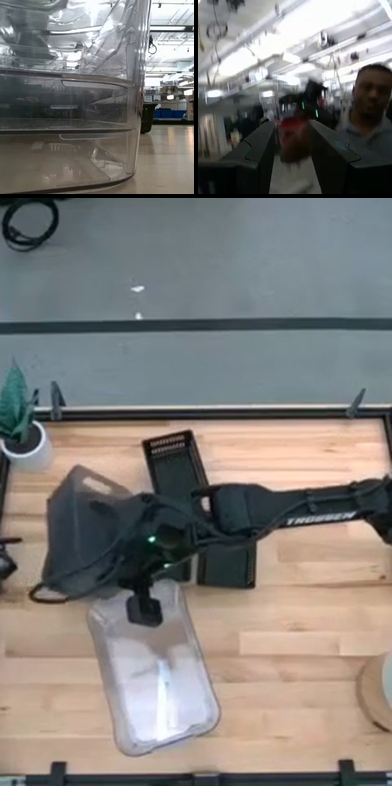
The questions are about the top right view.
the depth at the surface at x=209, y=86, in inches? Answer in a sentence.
Seen from the camera, the surface at x=209, y=86 lies at a depth of 169.2 in.
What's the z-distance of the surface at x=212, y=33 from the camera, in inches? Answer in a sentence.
Along the camera's viewing axis, the surface at x=212, y=33 is 108.7 in out.
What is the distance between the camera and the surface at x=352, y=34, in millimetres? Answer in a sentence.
The range from the camera to the surface at x=352, y=34 is 3304 mm.
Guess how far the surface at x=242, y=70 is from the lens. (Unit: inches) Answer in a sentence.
The surface at x=242, y=70 appears at a camera distance of 156.5 in.
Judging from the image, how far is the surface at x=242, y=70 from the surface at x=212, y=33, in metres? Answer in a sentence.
Measured in 3D, the distance from the surface at x=242, y=70 to the surface at x=212, y=33 is 1.297 m.
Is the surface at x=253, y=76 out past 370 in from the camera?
No
